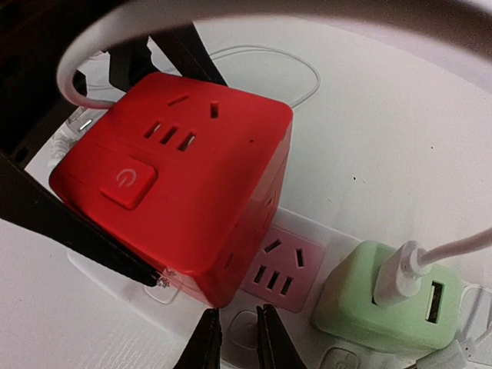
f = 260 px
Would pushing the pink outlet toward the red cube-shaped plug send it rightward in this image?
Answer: No.
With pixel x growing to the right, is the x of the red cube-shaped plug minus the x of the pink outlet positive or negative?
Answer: Negative.
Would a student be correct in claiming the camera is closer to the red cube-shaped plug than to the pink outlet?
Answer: Yes.
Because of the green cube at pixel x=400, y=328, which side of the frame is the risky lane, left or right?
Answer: Right.
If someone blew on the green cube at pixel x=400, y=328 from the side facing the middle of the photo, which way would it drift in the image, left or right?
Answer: Right.
